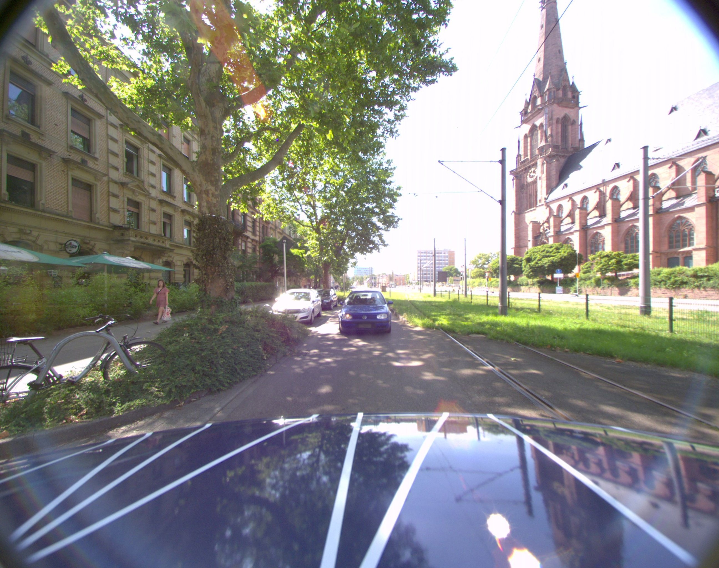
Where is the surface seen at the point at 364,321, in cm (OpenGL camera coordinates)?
(12, -103, -760)

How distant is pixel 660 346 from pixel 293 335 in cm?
886

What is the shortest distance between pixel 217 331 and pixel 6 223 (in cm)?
1412

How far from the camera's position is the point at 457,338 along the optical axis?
25.7ft

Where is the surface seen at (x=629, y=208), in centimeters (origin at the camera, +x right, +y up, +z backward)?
(4600, 1343, -4319)

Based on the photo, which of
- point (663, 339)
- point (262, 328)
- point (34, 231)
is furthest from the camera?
point (34, 231)

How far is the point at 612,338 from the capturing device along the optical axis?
7.15 metres

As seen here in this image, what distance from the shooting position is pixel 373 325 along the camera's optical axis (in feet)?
26.2

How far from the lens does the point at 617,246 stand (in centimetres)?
4203

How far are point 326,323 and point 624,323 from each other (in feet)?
40.8

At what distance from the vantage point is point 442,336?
824cm

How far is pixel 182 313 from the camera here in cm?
1321

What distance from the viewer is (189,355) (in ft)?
13.7

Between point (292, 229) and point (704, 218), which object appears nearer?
point (704, 218)

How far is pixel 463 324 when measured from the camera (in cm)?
1003

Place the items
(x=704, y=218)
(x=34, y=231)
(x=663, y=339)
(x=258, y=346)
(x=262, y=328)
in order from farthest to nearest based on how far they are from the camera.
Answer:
1. (x=704, y=218)
2. (x=34, y=231)
3. (x=663, y=339)
4. (x=262, y=328)
5. (x=258, y=346)

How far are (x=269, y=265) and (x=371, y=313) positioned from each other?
27.7m

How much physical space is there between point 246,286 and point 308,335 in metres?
13.9

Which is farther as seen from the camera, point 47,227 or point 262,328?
point 47,227

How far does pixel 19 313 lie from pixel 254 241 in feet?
98.5

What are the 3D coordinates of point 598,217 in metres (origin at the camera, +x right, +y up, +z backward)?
(45.06, 13.20, -47.96)

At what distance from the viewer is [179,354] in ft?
13.7

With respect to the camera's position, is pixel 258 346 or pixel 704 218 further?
pixel 704 218
